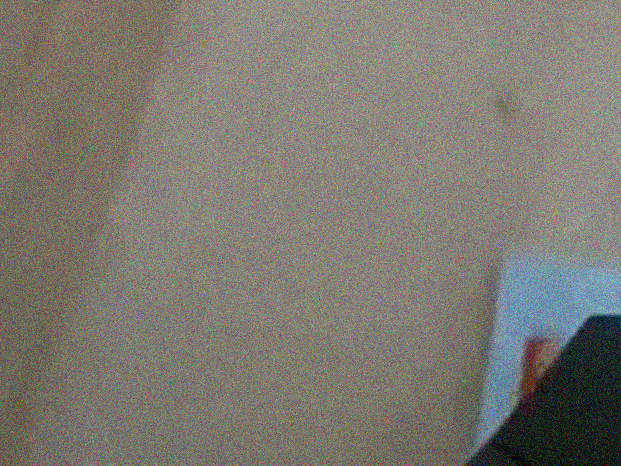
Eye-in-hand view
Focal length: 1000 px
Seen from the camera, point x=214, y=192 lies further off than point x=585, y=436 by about 0.060 meters.
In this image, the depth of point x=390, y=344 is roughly 0.129 meters.
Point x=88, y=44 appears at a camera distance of 0.141 meters.
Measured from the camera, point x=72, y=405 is 0.132 meters away.
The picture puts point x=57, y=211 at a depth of 0.137 meters.
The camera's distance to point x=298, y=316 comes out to 0.131 meters.
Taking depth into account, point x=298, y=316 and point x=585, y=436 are 0.060 meters apart.
